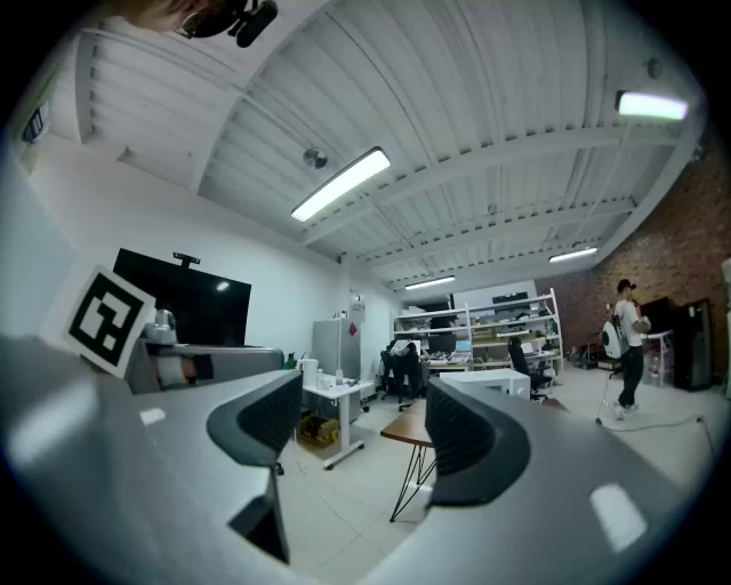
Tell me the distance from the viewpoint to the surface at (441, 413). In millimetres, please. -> Looks like 65 millimetres.
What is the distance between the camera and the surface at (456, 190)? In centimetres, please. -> 227.3 centimetres or so.
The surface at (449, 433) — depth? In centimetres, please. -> Approximately 5.6 centimetres.
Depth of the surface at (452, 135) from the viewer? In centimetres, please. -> Estimated at 149.4 centimetres.
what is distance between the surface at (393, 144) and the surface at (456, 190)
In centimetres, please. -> About 125.6 centimetres, straight-line.
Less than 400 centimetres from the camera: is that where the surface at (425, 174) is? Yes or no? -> Yes.
